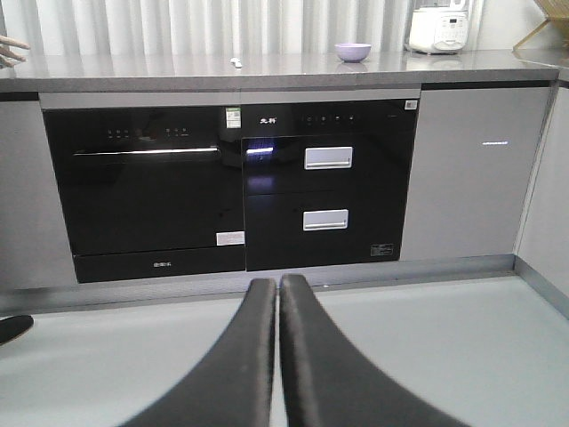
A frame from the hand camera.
[request] What is the distance between the small pale spoon at (x=237, y=60) and the white rice cooker at (x=437, y=29), measured point to point? Roughly is fine. Answer in a sentence.
[reply] The distance is about 81 centimetres.
[request] Say whether the small pale spoon at (x=237, y=60) is located less than 86 centimetres from the camera that shot this. Reply YES or NO.
[reply] NO
[request] In terms of distance to the camera, which is greater: the spot at (x=511, y=214) or the spot at (x=148, y=80)? Answer in a sentence.
[reply] The spot at (x=511, y=214) is more distant.
